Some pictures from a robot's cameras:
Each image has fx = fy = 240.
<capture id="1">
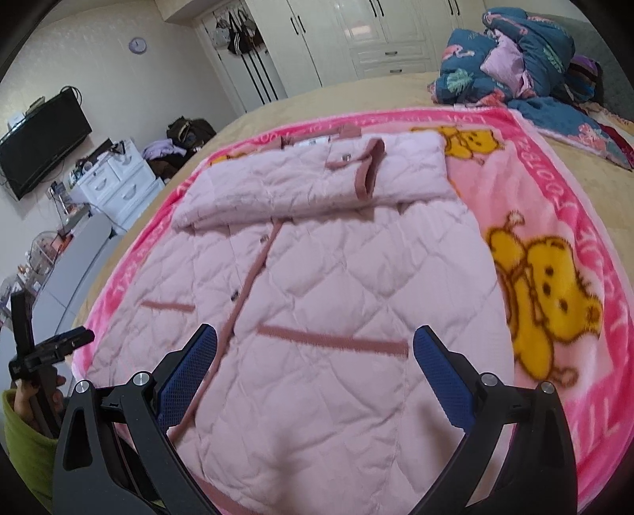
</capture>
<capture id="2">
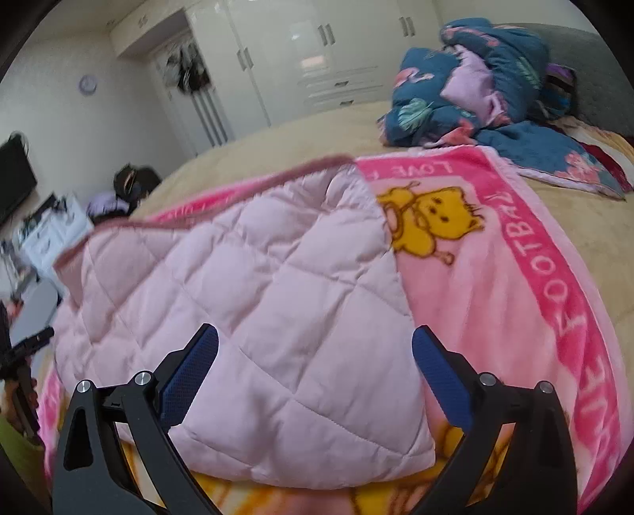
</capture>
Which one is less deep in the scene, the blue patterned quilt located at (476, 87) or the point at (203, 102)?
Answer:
The blue patterned quilt located at (476, 87).
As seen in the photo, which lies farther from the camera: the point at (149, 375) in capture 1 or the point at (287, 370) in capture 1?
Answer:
The point at (287, 370) in capture 1.
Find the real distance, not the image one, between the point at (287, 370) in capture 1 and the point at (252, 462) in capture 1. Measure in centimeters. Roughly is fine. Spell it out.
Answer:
Nine centimetres.
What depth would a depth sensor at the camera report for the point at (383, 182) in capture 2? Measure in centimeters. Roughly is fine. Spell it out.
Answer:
Forty-three centimetres.
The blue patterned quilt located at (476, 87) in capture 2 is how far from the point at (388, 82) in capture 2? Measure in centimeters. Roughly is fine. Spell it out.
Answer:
One hundred eighty-seven centimetres.
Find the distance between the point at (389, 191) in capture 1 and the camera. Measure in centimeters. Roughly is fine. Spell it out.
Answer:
Twenty-nine centimetres.
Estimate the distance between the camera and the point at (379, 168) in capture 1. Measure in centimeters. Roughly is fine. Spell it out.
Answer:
Thirty-two centimetres.
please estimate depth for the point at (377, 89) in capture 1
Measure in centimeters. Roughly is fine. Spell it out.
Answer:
Ninety-six centimetres.
